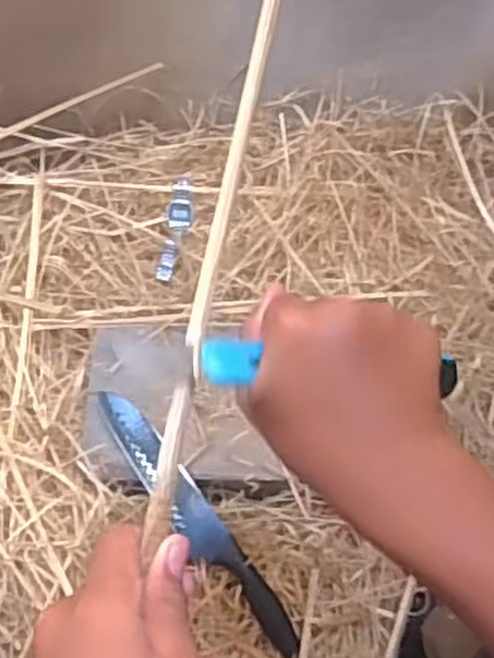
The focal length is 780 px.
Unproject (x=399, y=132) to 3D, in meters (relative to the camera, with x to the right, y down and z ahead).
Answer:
(0.193, -0.255, 1.063)

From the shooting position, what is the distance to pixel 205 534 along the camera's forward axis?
29.38 inches

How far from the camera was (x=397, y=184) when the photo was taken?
1035mm

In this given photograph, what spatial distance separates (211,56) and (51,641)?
2.761 ft

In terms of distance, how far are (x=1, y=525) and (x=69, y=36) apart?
2.028ft

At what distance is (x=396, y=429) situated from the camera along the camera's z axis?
0.36 meters

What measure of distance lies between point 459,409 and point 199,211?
38.0 centimetres

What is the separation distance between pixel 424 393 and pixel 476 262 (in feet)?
2.13

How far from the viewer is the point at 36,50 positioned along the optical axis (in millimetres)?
997

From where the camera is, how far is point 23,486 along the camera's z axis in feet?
2.55

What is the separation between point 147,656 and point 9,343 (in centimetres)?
65.8

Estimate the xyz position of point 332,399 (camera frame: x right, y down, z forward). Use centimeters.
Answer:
(3.7, 3.3, 36.1)

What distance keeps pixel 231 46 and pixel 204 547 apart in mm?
607

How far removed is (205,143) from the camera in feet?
3.46

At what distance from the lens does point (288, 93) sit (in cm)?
102.7

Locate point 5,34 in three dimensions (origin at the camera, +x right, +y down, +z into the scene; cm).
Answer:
(-31.0, -37.5, 97.6)

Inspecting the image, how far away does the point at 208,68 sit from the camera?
100.6 centimetres

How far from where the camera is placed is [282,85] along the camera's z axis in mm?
1027
